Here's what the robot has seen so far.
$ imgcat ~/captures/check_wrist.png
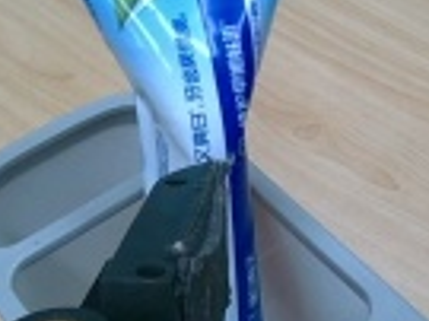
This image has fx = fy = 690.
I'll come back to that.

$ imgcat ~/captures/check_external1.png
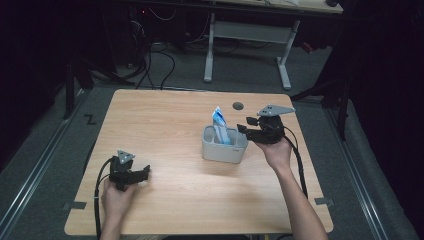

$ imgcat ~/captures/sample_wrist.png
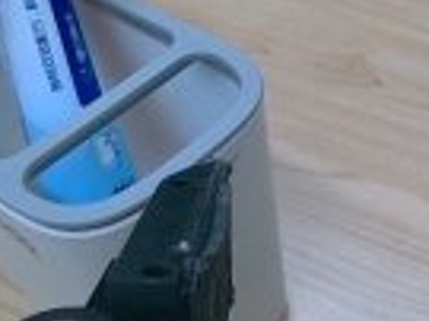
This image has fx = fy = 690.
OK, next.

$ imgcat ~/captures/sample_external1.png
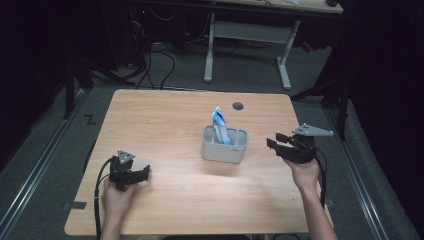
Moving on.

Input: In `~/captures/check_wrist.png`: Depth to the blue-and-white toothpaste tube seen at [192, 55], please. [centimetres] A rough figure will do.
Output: 15
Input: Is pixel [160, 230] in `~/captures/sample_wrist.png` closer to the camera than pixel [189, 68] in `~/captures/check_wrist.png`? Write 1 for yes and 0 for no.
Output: 1
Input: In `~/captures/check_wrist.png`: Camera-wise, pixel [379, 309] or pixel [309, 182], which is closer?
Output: pixel [379, 309]
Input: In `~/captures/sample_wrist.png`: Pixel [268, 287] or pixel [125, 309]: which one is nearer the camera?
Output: pixel [125, 309]
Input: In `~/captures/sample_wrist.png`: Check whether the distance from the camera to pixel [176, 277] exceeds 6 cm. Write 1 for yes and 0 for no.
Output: 1
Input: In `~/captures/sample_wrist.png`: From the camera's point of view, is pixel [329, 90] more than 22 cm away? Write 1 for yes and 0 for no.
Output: 1
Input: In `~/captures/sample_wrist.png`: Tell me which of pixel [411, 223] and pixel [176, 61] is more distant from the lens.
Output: pixel [411, 223]
